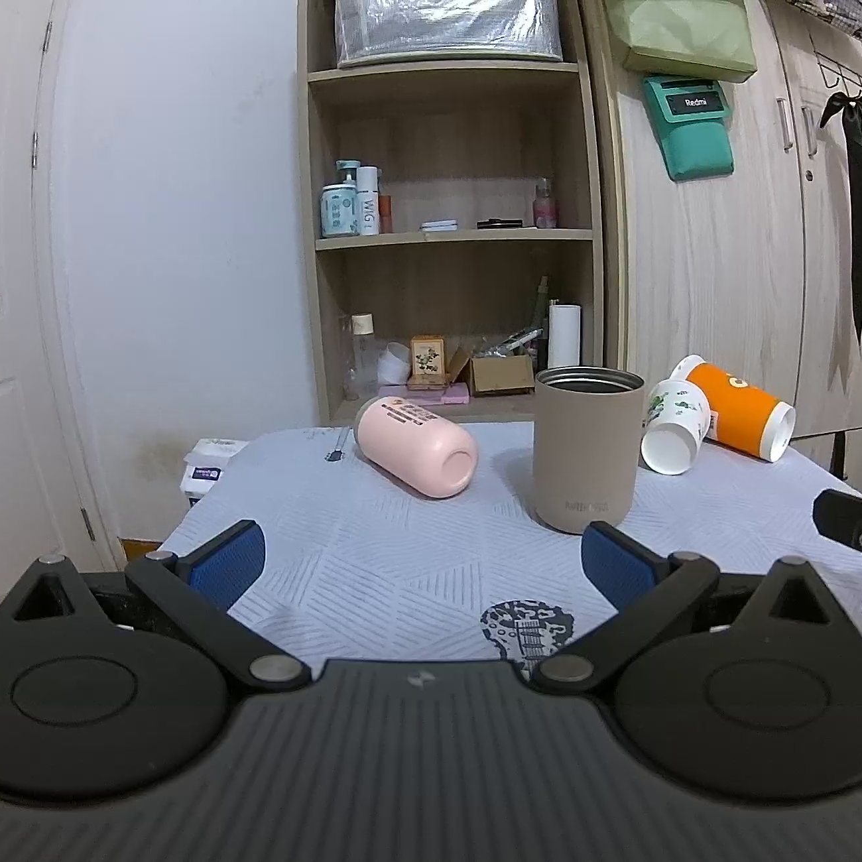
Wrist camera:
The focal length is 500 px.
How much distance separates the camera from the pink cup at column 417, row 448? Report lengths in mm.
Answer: Around 378 millimeters.
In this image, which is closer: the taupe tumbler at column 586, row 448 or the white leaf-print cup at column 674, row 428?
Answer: The taupe tumbler.
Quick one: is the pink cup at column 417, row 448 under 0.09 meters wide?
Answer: Yes.
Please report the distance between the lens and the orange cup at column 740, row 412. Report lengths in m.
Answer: Around 0.418 meters.
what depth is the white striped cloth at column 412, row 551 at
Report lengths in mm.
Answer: Around 320 millimeters.
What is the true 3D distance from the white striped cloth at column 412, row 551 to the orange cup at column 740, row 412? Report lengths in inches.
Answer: Around 13.8 inches.
